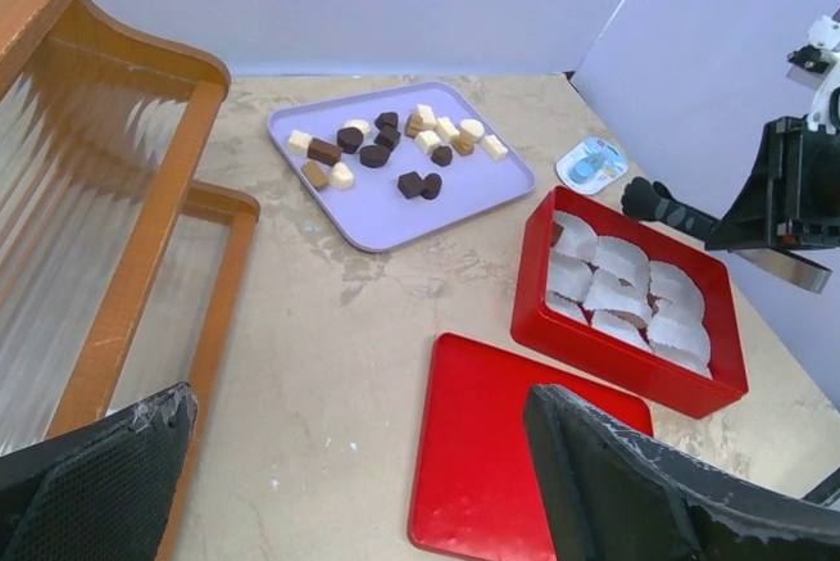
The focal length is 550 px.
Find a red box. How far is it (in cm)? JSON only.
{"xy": [549, 333], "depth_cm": 55.3}
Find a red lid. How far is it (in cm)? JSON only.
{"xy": [477, 521], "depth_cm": 45.6}
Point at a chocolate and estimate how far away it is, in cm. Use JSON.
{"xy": [349, 136], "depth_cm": 64.5}
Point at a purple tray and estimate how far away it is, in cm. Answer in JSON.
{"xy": [378, 220], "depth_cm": 60.8}
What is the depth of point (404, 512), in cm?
44.5
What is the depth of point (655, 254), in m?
0.703
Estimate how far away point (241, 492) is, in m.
0.412
